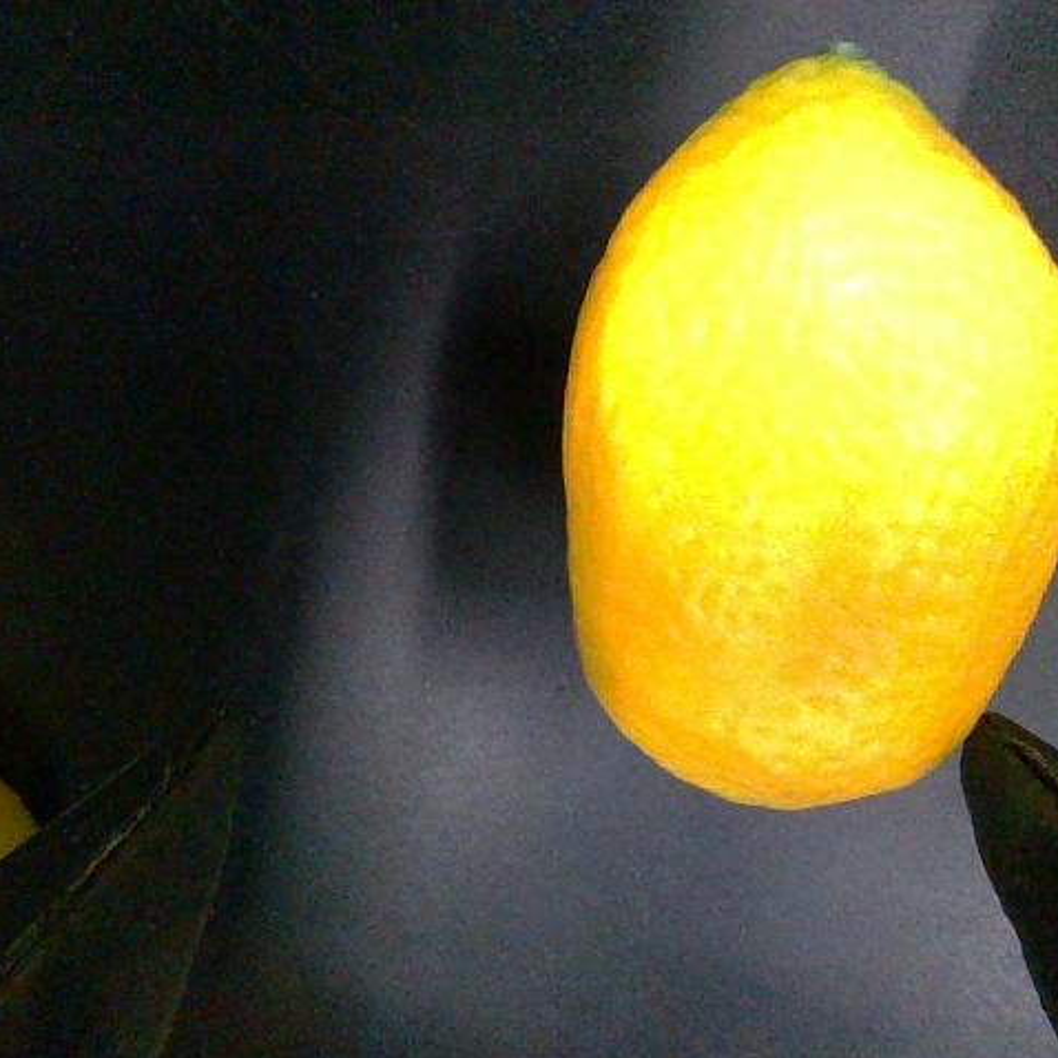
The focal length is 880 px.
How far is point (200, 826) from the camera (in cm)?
8.8
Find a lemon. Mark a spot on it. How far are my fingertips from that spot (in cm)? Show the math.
Where the fingertips would meet: pixel (596, 739), depth ≈ 10.0 cm
Lemon: pixel (828, 432), depth ≈ 8.0 cm
Ahead = object depth - fingertip depth = 8.0 - 10.0 = -2.0 cm
Right of the fingertips ≈ 1.9 cm
Down from the fingertips ≈ -3.2 cm
Distance = √(ahead² + right² + down²) = √((-2.0)² + 1.9² + (-3.2)²) = 4.2 cm
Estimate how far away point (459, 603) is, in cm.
15.6
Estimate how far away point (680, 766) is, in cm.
9.8
